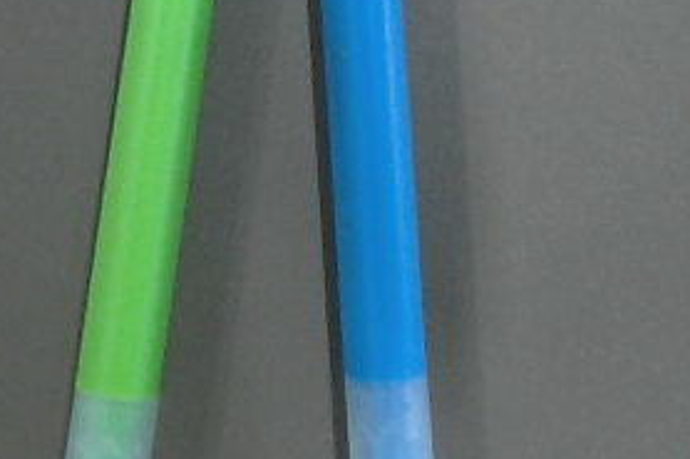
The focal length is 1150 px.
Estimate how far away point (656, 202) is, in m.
0.221
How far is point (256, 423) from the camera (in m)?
0.214
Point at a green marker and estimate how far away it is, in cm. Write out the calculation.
Pixel: (157, 95)
Opposite edges: (99, 235), (177, 246)
Span in the image = √((177 - 99)² + (246 - 235)²) = 79 px
Real span ≈ 1.4 cm
Depth = focal length × real span / span in the image = 1150 × 1.4 / 79 = 20.4 cm
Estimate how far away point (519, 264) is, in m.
0.219
